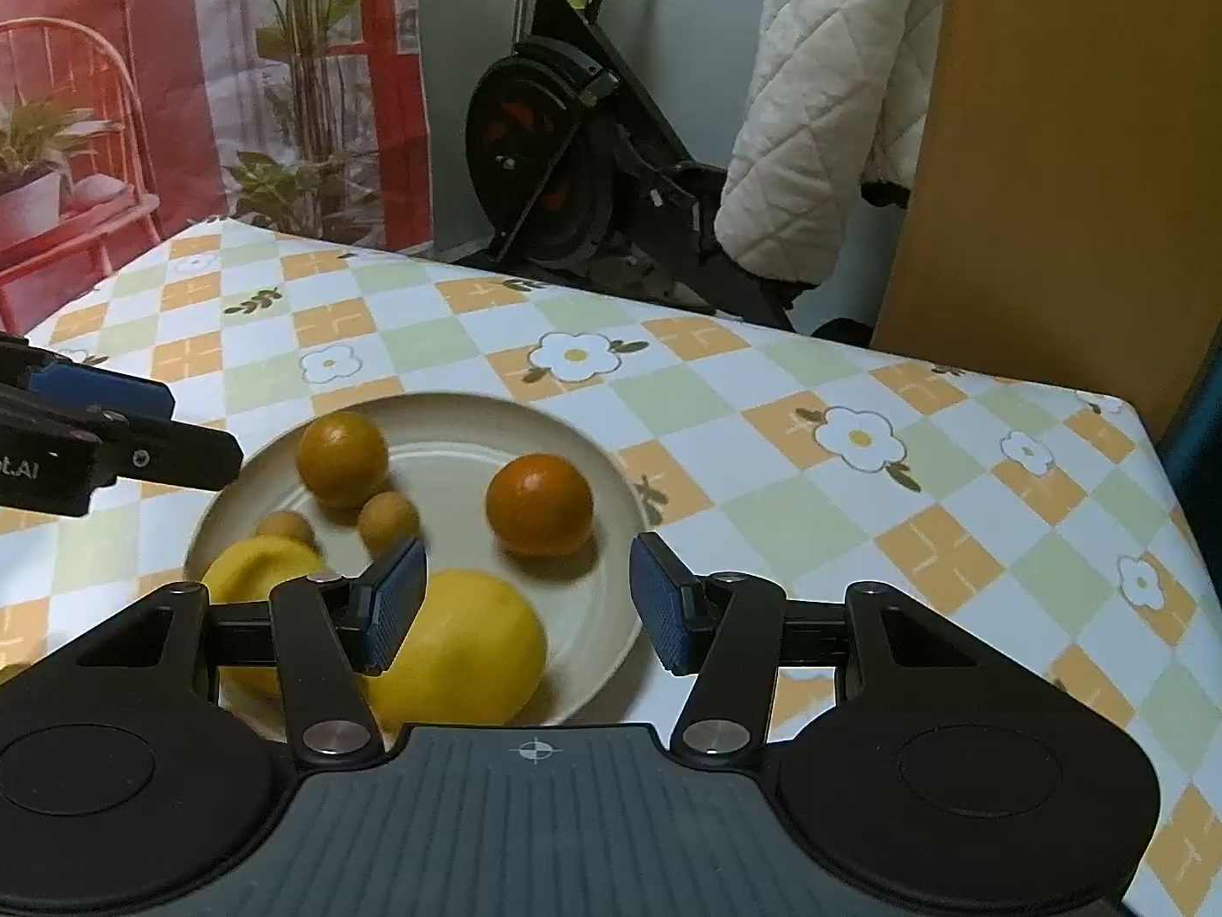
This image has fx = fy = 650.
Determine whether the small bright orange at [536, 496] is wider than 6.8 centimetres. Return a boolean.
False

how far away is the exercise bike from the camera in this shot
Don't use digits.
One hundred eighteen centimetres

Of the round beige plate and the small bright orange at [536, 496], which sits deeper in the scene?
The round beige plate

